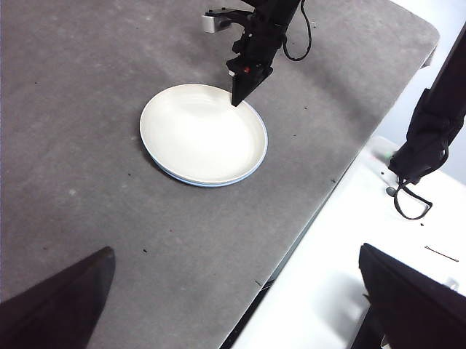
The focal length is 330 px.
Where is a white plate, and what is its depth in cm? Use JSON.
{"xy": [207, 142], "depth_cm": 54.7}
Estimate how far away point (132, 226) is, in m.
0.458
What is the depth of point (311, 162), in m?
0.571
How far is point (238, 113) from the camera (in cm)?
58.3
